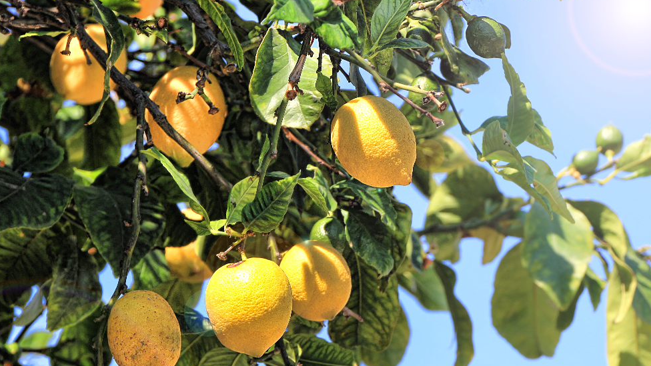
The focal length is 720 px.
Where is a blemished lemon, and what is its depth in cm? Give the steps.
Pixel: (186, 113)
Edge pixels: (185, 166), (188, 66)
Size in pixels = sqrt((188 - 185)^2 + (166 - 66)^2) = 100 px
True size ≈ 8.2 cm
Distance = focal length * true size / size in pixels = 720 * 8.2 / 100 = 59.0 cm
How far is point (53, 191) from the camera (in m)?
0.603
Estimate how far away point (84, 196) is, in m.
0.593
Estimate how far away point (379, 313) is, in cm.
66.5
